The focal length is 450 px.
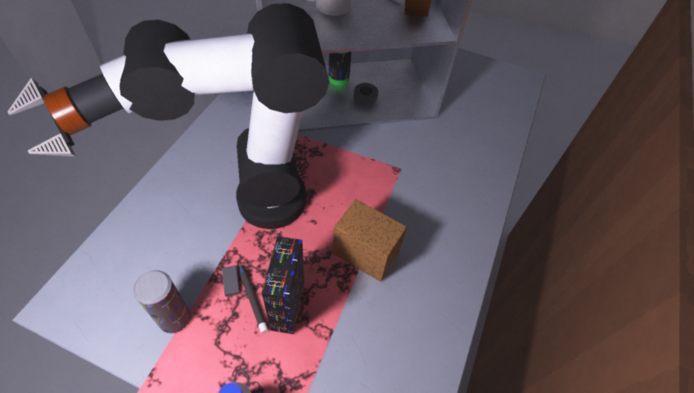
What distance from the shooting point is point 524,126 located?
1.079 metres

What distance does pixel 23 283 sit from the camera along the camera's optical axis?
1.553 metres

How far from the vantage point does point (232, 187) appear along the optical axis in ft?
3.052

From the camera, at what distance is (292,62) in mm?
581

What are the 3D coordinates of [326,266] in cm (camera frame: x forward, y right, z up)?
(83.7, -3.9, -12.9)

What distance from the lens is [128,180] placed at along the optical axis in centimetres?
182.7

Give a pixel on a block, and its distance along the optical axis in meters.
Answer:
(231, 281), 0.796 meters

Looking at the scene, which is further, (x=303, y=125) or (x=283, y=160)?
(x=303, y=125)

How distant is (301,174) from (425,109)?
35.1 cm

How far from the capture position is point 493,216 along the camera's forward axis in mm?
924

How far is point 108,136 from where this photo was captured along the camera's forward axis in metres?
1.955

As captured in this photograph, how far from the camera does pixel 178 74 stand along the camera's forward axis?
2.111ft

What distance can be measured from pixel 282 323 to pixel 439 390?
0.271 metres

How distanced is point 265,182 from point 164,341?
308mm

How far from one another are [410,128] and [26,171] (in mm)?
1631

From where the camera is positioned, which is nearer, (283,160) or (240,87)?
(240,87)

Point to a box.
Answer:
(367, 239)

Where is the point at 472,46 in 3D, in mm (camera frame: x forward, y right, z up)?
(2468, 684, 817)

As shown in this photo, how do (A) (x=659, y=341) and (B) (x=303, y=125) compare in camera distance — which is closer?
(A) (x=659, y=341)
